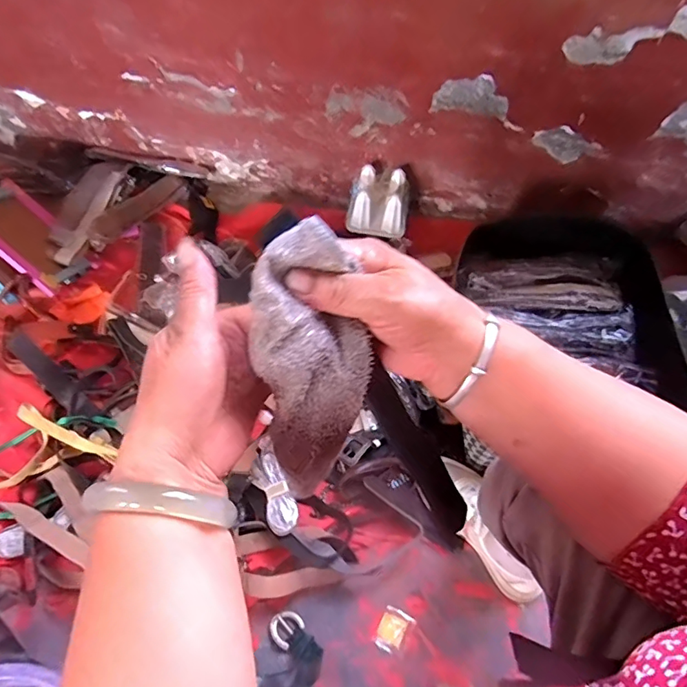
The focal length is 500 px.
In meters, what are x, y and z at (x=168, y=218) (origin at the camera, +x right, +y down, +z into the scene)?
(-0.380, -0.272, 1.078)

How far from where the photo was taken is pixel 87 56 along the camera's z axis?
0.926 meters

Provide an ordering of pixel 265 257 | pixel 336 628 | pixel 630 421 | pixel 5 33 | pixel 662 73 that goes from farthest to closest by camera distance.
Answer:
pixel 5 33
pixel 662 73
pixel 336 628
pixel 630 421
pixel 265 257

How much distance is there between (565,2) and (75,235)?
922 mm

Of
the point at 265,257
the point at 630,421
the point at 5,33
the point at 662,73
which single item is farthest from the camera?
the point at 5,33

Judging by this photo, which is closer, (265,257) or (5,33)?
(265,257)

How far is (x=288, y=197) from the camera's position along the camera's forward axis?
1.157m

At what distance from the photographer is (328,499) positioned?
0.791 metres

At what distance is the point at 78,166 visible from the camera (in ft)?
3.616

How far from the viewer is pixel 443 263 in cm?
103.4

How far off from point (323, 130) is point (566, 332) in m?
0.602

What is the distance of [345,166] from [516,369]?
87.4 cm

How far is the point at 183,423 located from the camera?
24.7 centimetres

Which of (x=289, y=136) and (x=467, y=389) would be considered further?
(x=289, y=136)

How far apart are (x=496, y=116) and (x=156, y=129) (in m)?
0.692

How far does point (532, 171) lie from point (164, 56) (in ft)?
2.408

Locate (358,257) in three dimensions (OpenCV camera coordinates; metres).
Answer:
(0.008, -0.048, 0.278)

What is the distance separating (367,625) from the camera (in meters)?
0.718

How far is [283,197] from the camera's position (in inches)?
45.67

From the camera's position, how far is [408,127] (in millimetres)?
947

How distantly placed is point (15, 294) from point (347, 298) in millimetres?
823

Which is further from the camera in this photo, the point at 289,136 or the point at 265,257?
the point at 289,136

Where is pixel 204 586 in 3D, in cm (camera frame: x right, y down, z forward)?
(-6.6, 11.6, 23.6)
